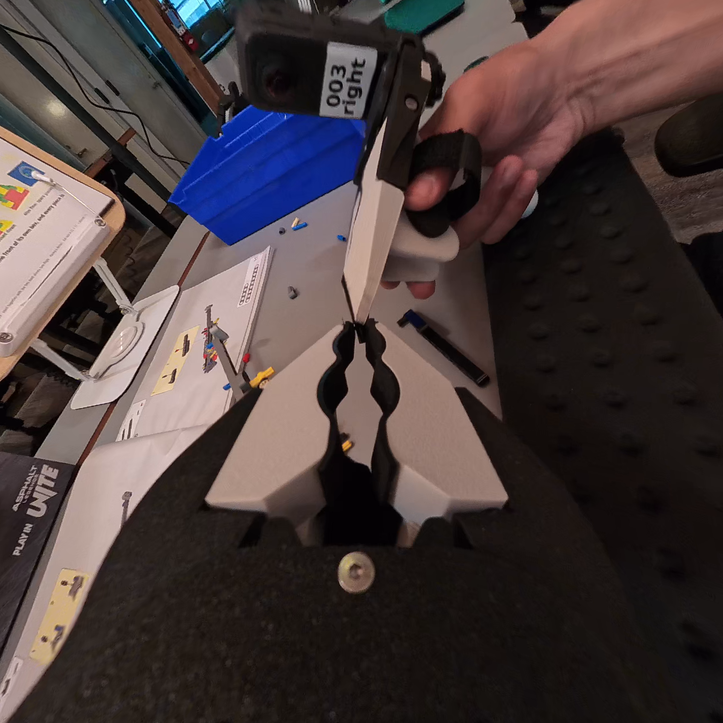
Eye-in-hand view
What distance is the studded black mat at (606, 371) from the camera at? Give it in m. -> 0.149 m
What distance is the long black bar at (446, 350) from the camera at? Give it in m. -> 0.214 m
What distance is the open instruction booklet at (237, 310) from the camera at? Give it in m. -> 0.392 m
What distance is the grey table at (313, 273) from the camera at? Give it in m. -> 0.356 m
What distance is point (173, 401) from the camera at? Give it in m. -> 0.351 m
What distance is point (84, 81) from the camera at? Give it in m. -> 3.508 m
